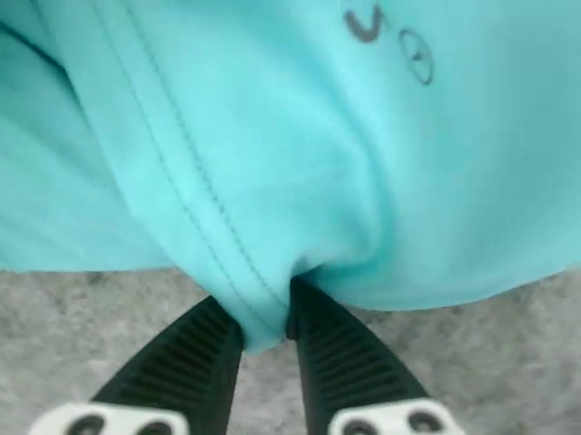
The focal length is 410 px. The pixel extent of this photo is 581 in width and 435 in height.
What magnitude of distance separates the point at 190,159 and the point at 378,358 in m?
0.06

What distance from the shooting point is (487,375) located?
0.14 meters

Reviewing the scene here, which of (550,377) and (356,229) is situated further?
(550,377)

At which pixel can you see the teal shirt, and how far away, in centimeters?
[300, 163], 10.0 centimeters

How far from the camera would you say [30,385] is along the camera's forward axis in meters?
0.13

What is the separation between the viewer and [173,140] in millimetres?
93

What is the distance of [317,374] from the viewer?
0.290 ft

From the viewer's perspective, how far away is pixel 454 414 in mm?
140

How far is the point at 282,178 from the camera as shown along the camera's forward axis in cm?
9.9

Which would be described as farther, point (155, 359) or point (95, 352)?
point (95, 352)

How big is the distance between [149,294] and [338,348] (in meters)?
0.06

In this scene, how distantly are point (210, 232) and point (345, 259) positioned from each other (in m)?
0.04

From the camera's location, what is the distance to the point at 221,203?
3.76 inches

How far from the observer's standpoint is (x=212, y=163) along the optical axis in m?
0.09

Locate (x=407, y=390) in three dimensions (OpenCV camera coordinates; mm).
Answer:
(24, 35, 82)

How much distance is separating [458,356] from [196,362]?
8.7 centimetres

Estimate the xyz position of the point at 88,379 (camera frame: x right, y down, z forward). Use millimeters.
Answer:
(-61, 51, 127)
